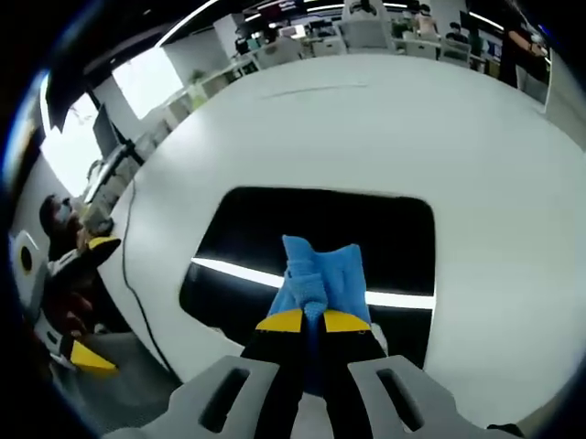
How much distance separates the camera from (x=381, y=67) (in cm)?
43.3

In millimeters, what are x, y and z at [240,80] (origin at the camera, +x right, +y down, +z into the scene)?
(-347, -807, 813)

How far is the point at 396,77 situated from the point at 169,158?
0.643 metres

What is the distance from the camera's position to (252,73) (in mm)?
841

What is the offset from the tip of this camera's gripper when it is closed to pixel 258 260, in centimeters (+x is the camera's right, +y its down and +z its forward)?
(-5.0, -2.3, 3.8)

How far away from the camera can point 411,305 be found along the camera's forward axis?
0.113 meters

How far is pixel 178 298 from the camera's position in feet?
0.542

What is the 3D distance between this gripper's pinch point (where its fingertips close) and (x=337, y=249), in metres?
0.046

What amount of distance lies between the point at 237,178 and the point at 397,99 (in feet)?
1.068

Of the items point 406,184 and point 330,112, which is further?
point 330,112

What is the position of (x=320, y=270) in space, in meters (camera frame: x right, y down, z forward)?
(0.012, 0.029, 0.119)

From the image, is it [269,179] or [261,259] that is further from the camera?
[269,179]

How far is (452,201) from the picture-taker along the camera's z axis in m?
0.148

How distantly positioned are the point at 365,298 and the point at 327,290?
0.035 metres

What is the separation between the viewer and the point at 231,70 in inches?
116.59

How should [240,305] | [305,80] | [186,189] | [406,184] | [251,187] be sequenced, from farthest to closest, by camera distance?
[305,80] > [186,189] > [251,187] > [406,184] > [240,305]

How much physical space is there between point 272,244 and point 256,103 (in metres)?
0.425

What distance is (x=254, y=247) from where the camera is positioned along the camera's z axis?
6.90 inches

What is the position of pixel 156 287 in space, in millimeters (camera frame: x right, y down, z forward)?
(-189, 82, 186)

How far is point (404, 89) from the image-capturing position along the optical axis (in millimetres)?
304

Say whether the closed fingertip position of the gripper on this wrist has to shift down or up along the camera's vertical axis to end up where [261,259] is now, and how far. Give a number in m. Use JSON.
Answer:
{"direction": "up", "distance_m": 0.024}

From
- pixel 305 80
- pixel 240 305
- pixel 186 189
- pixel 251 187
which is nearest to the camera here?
pixel 240 305

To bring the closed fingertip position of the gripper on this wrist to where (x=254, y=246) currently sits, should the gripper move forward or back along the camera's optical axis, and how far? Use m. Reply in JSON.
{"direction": "forward", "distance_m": 0.048}

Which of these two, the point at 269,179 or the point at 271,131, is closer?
the point at 269,179

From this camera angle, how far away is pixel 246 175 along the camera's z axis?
0.246 meters

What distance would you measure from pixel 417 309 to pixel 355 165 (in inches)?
6.32

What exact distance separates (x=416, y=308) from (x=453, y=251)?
63 mm
